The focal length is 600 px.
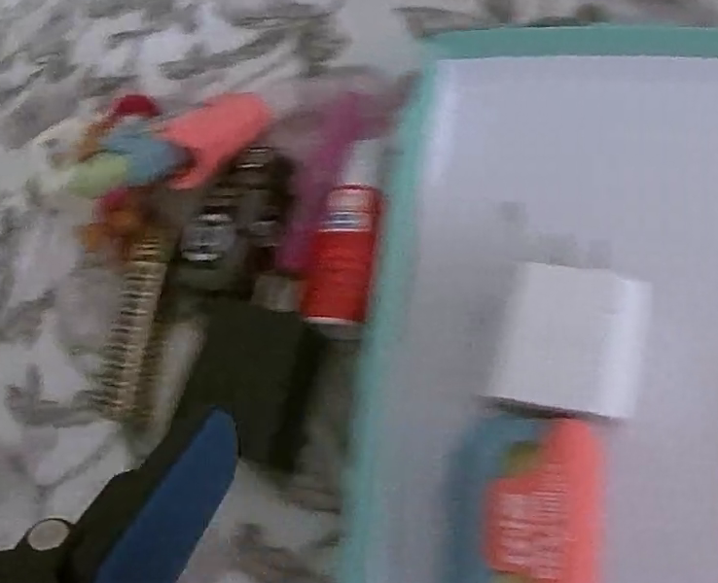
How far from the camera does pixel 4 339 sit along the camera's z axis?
27.9 cm

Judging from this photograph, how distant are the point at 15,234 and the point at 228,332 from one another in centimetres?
19.4

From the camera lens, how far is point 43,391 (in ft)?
0.84

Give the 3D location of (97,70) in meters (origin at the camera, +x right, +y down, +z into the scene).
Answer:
(-0.166, -0.128, 0.326)

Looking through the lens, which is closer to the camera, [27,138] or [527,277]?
[527,277]

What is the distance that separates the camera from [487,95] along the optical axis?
9.04 inches

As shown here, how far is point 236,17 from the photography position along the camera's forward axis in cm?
30.7

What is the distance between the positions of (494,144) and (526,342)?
9.3 centimetres

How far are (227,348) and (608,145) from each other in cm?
15.6

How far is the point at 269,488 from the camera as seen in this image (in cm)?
20.5

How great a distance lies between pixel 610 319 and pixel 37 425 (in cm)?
25.0

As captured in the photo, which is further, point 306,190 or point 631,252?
point 306,190

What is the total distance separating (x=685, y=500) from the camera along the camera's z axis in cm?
15.4

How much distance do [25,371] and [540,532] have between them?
0.25 metres

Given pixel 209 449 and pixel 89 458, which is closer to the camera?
pixel 209 449

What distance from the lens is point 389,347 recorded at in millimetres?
184

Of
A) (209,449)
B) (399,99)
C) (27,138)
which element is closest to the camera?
(209,449)

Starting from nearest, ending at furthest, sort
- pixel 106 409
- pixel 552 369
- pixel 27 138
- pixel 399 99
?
1. pixel 552 369
2. pixel 106 409
3. pixel 399 99
4. pixel 27 138

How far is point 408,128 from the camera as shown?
202 mm

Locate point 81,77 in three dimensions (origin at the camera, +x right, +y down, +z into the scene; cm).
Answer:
(-17.8, -12.5, 32.8)

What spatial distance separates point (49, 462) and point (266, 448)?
0.434 ft

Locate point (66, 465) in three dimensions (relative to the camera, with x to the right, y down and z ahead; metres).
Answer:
(-0.133, 0.079, 0.238)

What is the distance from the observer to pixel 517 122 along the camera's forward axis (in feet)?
0.73
